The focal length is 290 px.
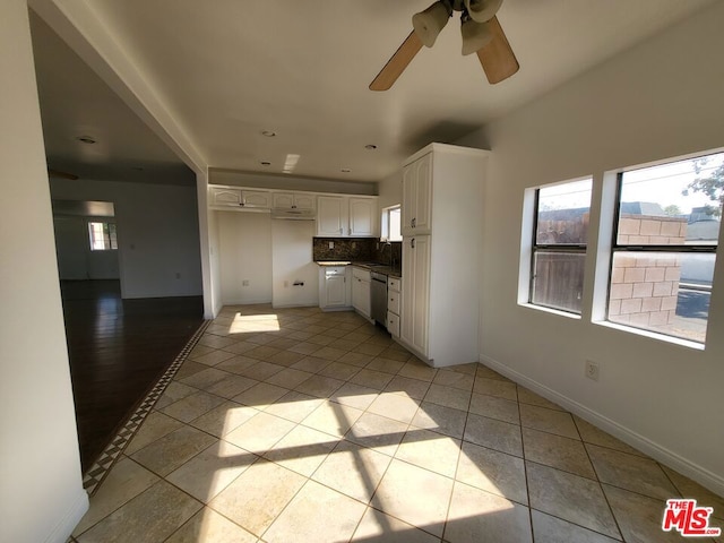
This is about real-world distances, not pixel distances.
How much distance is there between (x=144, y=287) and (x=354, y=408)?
6311 mm

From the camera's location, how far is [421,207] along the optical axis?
2963 millimetres

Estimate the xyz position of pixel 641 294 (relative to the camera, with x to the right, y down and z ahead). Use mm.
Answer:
(1834, 152, 1879)

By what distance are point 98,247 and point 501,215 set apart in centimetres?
1142

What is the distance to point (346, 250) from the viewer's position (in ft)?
19.1

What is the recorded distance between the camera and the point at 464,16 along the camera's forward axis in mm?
1318

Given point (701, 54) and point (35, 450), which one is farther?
point (701, 54)

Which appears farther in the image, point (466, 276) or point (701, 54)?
point (466, 276)

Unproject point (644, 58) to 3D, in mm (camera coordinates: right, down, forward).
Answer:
(1692, -1279, 1720)

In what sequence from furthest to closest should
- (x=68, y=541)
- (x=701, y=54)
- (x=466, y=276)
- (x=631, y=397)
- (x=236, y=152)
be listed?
(x=236, y=152) → (x=466, y=276) → (x=631, y=397) → (x=701, y=54) → (x=68, y=541)

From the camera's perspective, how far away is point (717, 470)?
148 centimetres

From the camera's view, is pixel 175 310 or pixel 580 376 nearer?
pixel 580 376

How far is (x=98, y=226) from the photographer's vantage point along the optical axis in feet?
29.2

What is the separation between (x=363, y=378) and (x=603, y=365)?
185 centimetres

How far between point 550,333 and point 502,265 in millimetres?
738

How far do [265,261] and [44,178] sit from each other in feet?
15.1

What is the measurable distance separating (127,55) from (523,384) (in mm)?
3898

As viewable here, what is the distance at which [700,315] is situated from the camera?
5.25 ft

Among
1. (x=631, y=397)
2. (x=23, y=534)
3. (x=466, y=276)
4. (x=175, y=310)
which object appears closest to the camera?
(x=23, y=534)

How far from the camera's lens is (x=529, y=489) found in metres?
1.49

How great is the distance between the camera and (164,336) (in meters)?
3.82

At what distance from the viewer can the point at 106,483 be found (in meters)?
1.52

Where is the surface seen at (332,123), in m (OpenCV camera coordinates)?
(-0.31, -1.51, 2.93)
